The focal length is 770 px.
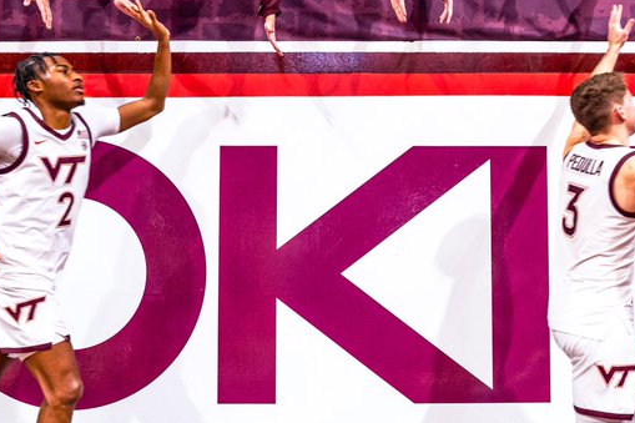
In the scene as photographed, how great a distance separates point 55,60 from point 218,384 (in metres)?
1.63

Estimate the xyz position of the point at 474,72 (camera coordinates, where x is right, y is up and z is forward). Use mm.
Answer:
(754, 666, 3579)

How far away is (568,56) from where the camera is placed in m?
3.56

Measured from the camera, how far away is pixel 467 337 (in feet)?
11.7

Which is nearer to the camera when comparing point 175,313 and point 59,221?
point 59,221

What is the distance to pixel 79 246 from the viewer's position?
12.0ft

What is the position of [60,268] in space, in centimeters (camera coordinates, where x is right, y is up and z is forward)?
(-99, -21, 305)

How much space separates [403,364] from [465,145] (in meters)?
1.06

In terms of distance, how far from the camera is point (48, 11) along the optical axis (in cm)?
338

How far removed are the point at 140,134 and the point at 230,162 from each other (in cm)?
45

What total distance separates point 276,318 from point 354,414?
56 centimetres

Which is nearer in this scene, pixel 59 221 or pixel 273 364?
pixel 59 221

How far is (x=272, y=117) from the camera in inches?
142

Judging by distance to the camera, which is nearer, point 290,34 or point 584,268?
point 584,268

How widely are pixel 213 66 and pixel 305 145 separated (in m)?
0.57

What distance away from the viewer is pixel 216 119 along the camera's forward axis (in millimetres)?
3616

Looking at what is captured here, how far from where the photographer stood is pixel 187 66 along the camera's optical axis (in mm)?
3612

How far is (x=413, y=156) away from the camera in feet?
11.8

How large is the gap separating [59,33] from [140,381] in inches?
65.8

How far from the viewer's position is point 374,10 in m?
3.60

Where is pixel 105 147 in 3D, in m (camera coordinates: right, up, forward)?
(-0.99, 0.31, 3.63)
